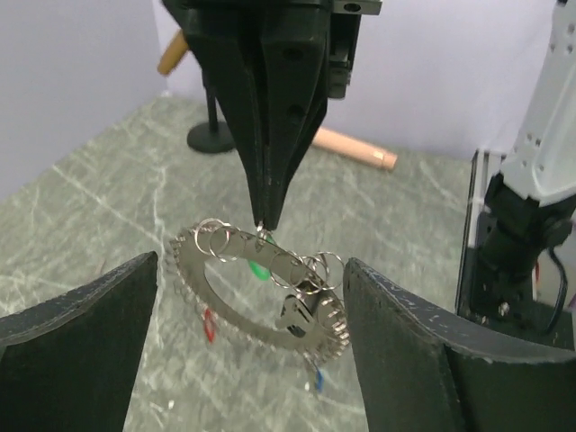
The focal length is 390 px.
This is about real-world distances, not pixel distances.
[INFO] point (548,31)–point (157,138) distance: 27in
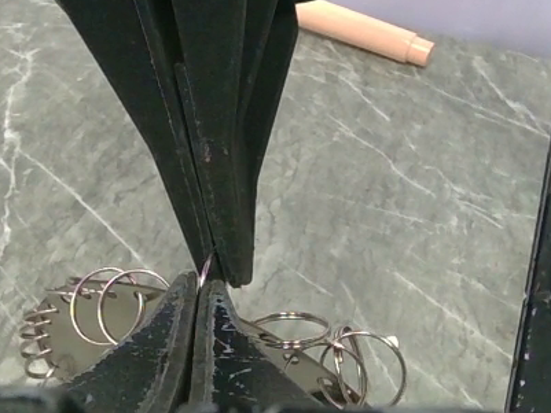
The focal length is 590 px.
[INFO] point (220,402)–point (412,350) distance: 13in
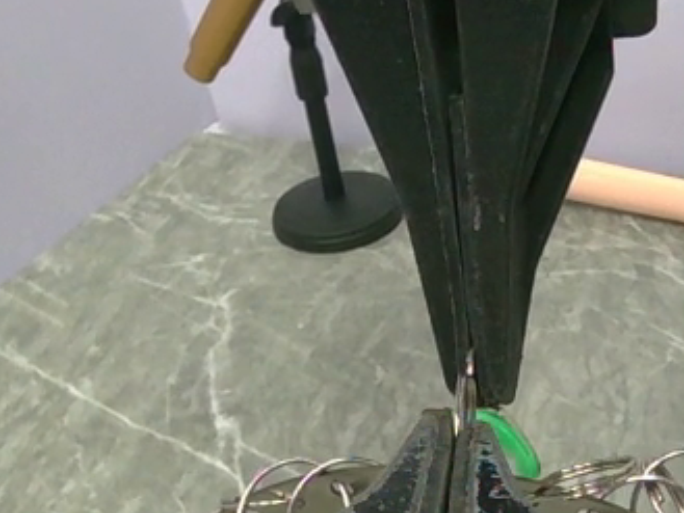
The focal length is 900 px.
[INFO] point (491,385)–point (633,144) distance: 27in
